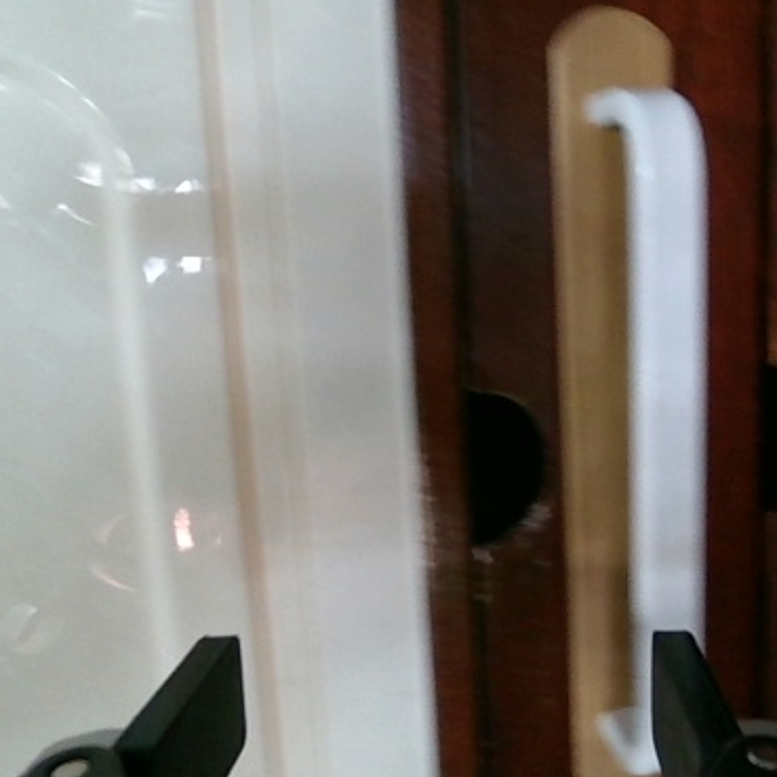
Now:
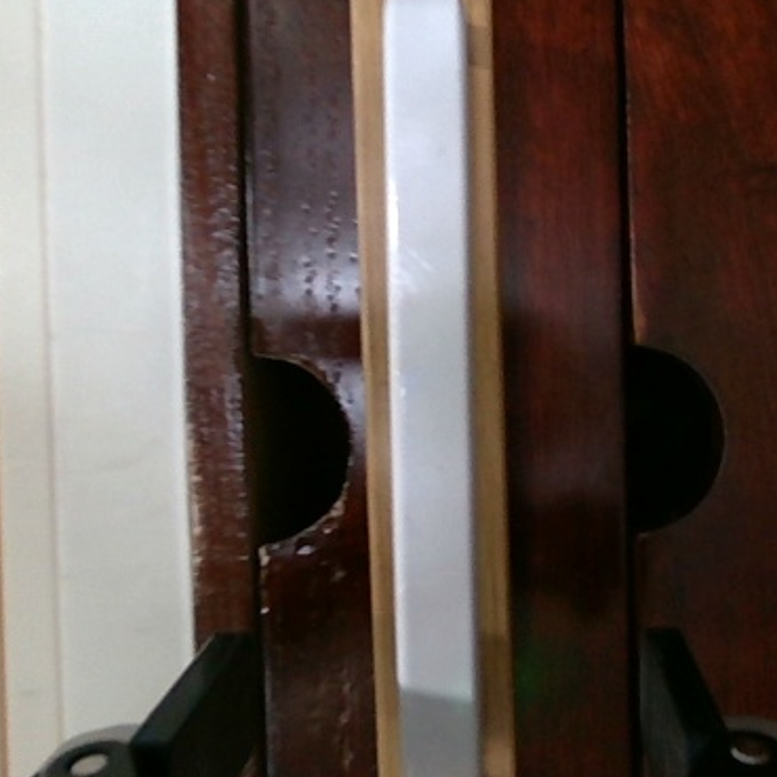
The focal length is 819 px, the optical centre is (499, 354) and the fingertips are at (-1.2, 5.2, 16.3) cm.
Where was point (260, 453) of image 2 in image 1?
[473, 471]
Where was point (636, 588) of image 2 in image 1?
[765, 553]
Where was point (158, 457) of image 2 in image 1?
[389, 481]
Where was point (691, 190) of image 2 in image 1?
out of view
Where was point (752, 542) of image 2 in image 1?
out of view
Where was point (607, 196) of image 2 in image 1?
[752, 244]
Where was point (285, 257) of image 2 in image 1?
[494, 304]
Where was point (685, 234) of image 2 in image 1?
out of view
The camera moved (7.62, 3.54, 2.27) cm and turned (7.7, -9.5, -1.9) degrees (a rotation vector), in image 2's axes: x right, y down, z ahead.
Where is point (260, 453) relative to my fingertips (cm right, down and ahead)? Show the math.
In image 1: (473, 471)
Lens distortion: small
Corrected for the turn = (473, 471) rotated by (-7.7, 9.5, 1.9) degrees = (605, 589)
Shift in x = 605 - 260 = 345 px
Pixels from centre = 605 - 499 = 106 px
Depth = (focal length * move right - pixels from centre * move ahead) / shift = (819 * 7.62 - 106 * 2.27) / 345 = (6240.78 - 240.62) / 345 = 6000.16 / 345 = 17.4 cm
Right of the camera = (x - centre x) * depth / focal length = (260 - 499) * 17.4 / 819 = -5.1 cm
Down from the camera = (y - centre y) * depth / focal length = (453 - 354) * 17.4 / 819 = 2.1 cm
From the fingertips = (right, down, depth) - fingertips = (-5.1, 2.1, 17.4) - (-1.2, 5.2, 16.3) = (-3.9, -3.1, 1.1) cm
Between the fingers? no
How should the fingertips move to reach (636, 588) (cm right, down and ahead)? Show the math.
In image 1: (765, 553)
Lens distortion: small
Corrected for the turn = (765, 553) rotated by (-7.7, 9.5, 1.9) degrees = (932, 707)
Shift in x = 932 - 636 = 296 px
Pixels from centre = 932 - 499 = 433 px
Depth = (focal length * move right - pixels from centre * move ahead) / shift = (819 * 7.62 - 433 * 2.27) / 296 = (6240.78 - 982.91) / 296 = 5257.87 / 296 = 17.8 cm
Right of the camera = (x - centre x) * depth / focal length = (636 - 499) * 17.8 / 819 = 3.0 cm
Down from the camera = (y - centre y) * depth / focal length = (588 - 354) * 17.8 / 819 = 5.1 cm
From the fingertips = (right, down, depth) - fingertips = (3.0, 5.1, 17.8) - (-1.2, 5.2, 16.3) = (4.2, -0.1, 1.5) cm
Between the fingers? maybe
